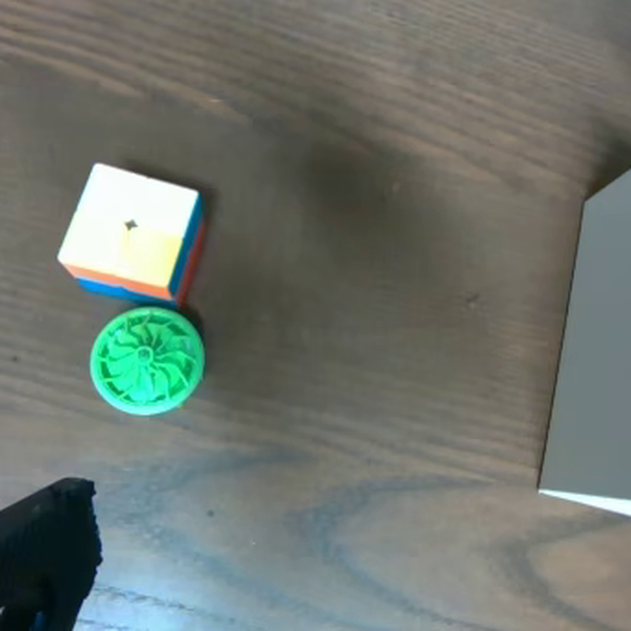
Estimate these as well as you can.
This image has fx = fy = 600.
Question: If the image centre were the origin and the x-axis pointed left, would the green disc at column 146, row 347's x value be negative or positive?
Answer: positive

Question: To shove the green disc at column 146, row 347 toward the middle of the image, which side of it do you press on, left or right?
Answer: left

